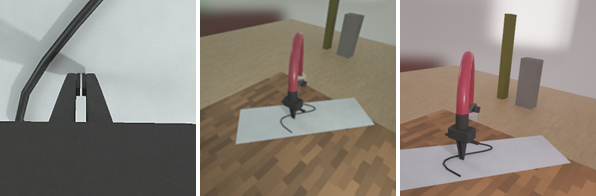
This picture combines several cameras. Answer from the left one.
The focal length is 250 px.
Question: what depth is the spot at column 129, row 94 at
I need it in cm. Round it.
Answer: 18 centimetres

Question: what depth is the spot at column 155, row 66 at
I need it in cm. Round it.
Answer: 18 centimetres

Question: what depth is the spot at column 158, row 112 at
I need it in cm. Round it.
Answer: 20 centimetres

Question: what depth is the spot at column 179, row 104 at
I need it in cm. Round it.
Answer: 19 centimetres

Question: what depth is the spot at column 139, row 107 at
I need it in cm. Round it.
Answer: 19 centimetres

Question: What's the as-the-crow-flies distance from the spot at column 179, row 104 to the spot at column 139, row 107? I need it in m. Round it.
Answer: 0.03 metres

